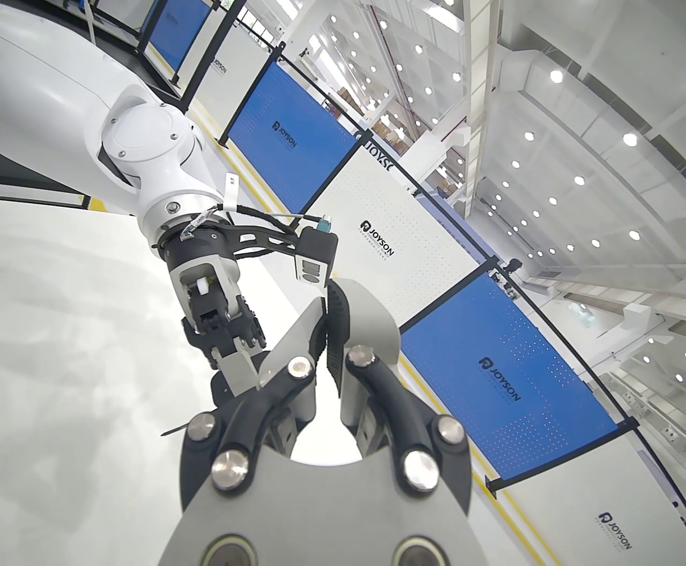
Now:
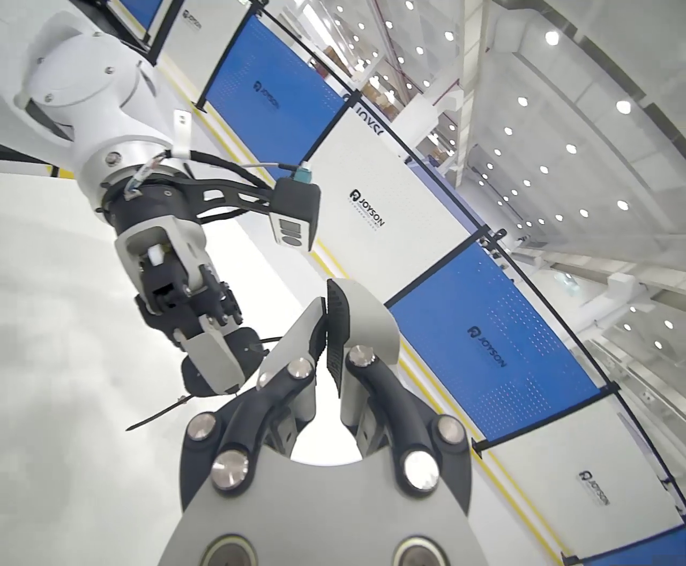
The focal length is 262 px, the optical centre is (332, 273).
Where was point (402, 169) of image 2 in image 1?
[411, 201]
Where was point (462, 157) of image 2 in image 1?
[470, 189]
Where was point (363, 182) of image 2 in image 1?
[374, 214]
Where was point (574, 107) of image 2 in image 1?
[580, 141]
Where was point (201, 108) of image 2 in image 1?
[224, 144]
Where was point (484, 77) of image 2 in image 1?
[490, 114]
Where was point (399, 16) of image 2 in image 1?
[409, 59]
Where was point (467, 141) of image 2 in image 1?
[474, 174]
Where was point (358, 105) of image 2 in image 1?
[368, 142]
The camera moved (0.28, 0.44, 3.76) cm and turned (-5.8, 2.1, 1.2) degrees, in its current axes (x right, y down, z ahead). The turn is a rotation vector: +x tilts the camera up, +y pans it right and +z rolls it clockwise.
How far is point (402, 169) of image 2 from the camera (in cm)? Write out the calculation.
Same point in image 1: (411, 201)
Lens distortion: small
Without the rotation = (411, 201) rotated by (5.8, -2.1, -1.2) degrees = (401, 171)
Parallax in y = 171 - 169 = 2 px, too small to triangulate
Estimated depth ≈ 164.5 cm
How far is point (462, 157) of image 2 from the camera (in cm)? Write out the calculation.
Same point in image 1: (470, 189)
Lens distortion: small
Without the rotation = (470, 189) rotated by (5.8, -2.1, -1.2) degrees = (461, 158)
Parallax in x = 461 - 462 = -1 px, too small to triangulate
Estimated depth ≈ 621.1 cm
